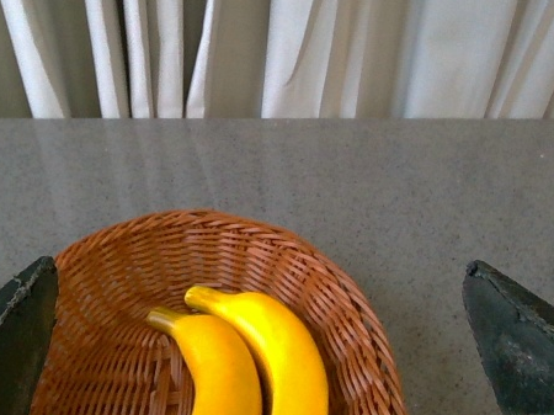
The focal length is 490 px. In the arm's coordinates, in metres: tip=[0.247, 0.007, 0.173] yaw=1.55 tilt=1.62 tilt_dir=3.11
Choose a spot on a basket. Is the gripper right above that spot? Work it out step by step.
Basket: at (111, 269)
Spot straight below the gripper: below the image
Error right in the image ≈ -0.094 m
Error up in the image ≈ 0.211 m
Image right, in the arm's axes = (cos(yaw), sin(yaw)) = (cos(1.55), sin(1.55)) = (0.021, 1.000)
Image up, in the arm's axes = (-sin(yaw), cos(yaw)) = (-1.000, 0.021)
Move = error right × image right + error up × image up = -0.094 × (0.021, 1.000) + 0.211 × (-1.000, 0.021) = (-0.213, -0.090) m
Target = tip + move = (0.247, 0.007) + (-0.213, -0.090) = (0.034, -0.083) m
Length of the move = √((-0.213)² + (-0.090)²) = 0.231 m
Lined up (within 0.02 m)? 0.231 ≥ 0.02, so no
